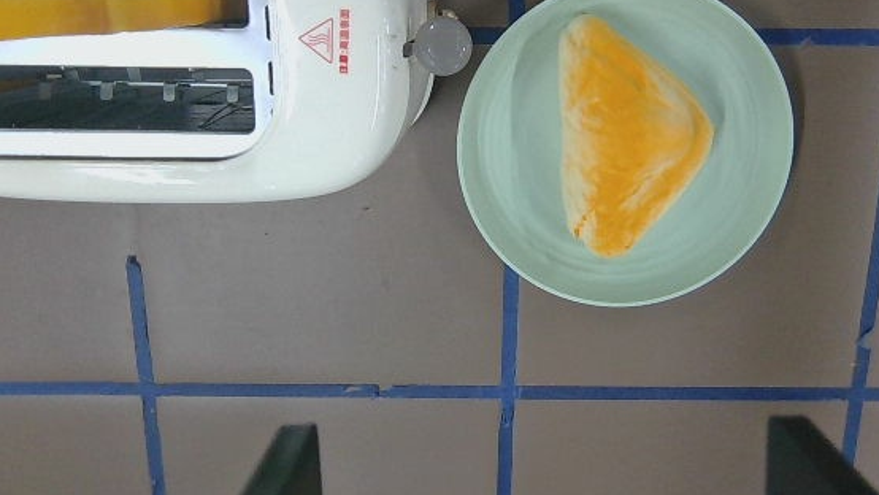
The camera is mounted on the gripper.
Need to know: does aligning with the knob at pixel (445,43) require a leftward move of the jaws? -> Yep
Determine if the end effector, advanced 20 cm along its pointing direction, would still be short of the knob at pixel (445,43). -> Nope
To have my jaws aim straight at the knob at pixel (445,43), which way in my camera view: up or down? -> Looks like up.
